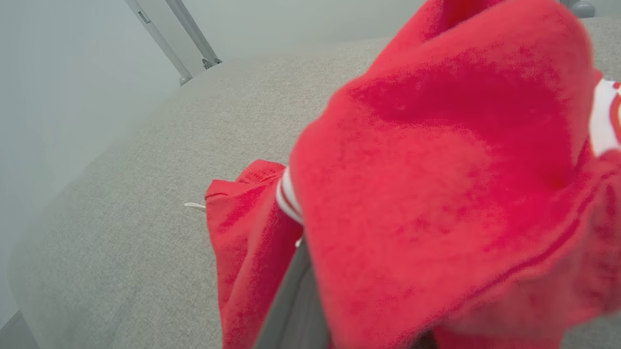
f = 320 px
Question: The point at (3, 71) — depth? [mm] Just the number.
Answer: 727

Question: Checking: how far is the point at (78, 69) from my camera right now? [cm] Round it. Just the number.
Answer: 83

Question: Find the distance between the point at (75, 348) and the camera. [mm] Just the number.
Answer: 267

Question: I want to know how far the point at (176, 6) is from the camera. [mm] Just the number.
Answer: 977

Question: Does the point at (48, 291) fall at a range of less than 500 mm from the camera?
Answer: yes

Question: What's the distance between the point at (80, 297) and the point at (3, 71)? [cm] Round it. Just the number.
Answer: 73

